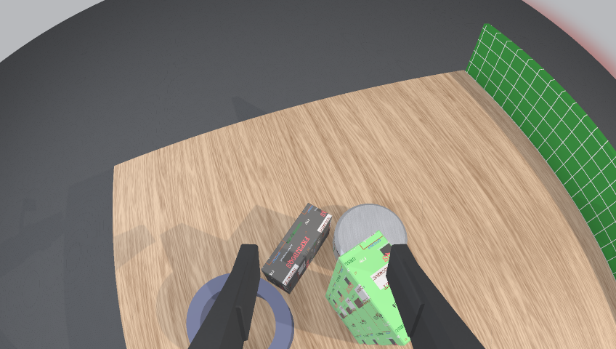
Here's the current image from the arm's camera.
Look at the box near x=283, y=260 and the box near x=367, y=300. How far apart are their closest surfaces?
0.035 m

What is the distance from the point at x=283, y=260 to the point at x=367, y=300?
0.128 m

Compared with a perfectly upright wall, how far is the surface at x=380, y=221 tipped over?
90 deg

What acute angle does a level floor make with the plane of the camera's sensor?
33 deg

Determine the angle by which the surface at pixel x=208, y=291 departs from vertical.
90 deg

